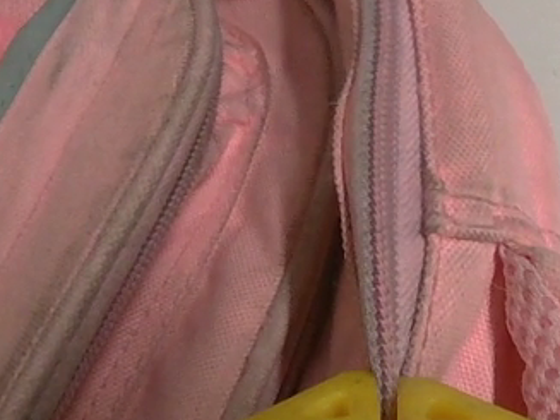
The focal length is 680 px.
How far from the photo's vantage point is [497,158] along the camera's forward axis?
0.119 m

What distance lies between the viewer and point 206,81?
15.2cm

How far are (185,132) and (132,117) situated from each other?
0.042ft

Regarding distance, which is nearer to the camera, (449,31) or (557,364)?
(557,364)

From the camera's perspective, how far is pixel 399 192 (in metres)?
0.104

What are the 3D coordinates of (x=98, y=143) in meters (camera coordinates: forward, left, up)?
(0.151, 0.038, 0.015)

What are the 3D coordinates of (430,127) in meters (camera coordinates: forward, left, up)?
(0.112, -0.026, 0.014)

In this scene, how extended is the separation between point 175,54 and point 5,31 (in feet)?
0.153

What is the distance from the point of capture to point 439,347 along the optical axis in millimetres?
96

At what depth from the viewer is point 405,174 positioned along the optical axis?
10.6 cm

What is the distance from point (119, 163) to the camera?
147mm

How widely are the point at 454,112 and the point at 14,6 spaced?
117 mm

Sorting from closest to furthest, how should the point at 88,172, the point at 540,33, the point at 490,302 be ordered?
1. the point at 490,302
2. the point at 88,172
3. the point at 540,33

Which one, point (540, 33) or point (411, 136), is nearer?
point (411, 136)

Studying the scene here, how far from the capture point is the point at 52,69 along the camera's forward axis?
16.0 cm

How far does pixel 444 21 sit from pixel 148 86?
6.7 centimetres

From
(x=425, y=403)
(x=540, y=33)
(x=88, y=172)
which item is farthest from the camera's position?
(x=540, y=33)

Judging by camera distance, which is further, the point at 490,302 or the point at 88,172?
the point at 88,172

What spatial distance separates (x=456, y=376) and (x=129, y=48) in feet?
0.344

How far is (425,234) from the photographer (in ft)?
0.339

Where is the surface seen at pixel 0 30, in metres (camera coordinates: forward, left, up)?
(0.172, 0.067, 0.044)

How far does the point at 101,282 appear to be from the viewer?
0.139 m

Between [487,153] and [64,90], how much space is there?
0.314 feet
